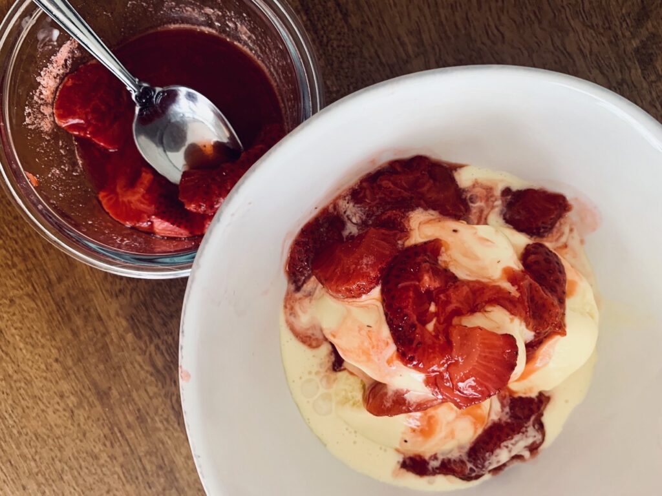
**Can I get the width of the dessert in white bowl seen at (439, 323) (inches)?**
4.6 inches.

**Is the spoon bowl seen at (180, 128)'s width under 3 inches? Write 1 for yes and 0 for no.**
1

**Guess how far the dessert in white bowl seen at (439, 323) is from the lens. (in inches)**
11.2 inches.

